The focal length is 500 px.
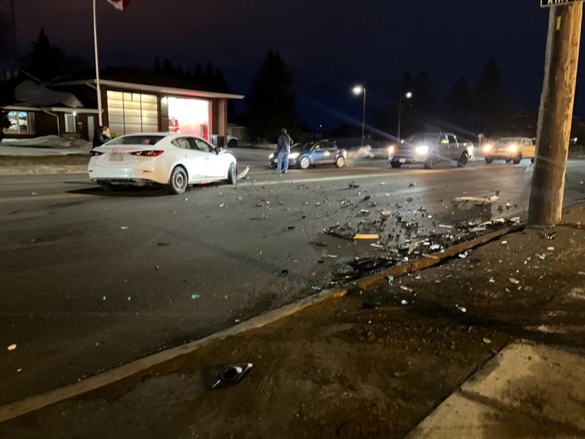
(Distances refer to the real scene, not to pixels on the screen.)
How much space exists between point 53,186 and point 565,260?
41.4 ft

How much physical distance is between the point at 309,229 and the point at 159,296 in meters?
3.96

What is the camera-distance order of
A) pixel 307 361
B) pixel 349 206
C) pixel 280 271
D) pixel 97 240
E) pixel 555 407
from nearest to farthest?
1. pixel 555 407
2. pixel 307 361
3. pixel 280 271
4. pixel 97 240
5. pixel 349 206

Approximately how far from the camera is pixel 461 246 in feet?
24.5

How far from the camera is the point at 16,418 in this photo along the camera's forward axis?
3220 millimetres

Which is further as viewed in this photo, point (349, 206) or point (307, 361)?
point (349, 206)

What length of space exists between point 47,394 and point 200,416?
1.11 m

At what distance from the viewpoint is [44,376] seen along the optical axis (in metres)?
3.79

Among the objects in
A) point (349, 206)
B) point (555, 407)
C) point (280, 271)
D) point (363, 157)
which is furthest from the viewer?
point (363, 157)

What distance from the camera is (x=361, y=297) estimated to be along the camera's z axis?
210 inches

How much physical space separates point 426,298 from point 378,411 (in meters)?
2.28

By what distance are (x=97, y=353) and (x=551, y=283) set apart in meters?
5.02

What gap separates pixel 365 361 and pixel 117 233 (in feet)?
18.0

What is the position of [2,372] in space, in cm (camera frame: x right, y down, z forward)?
(-218, 115, 383)

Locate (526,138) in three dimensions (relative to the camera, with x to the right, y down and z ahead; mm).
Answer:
(15246, -5253, 32487)

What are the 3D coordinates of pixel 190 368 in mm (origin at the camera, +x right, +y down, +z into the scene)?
(-765, 1121, 3822)

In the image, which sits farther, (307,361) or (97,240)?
(97,240)

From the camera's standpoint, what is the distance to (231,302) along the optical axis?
529 cm

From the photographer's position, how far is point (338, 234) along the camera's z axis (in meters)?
8.49

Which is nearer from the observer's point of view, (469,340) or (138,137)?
(469,340)

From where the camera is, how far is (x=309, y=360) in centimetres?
396

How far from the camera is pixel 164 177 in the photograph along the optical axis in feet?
40.0

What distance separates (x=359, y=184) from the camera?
1594cm
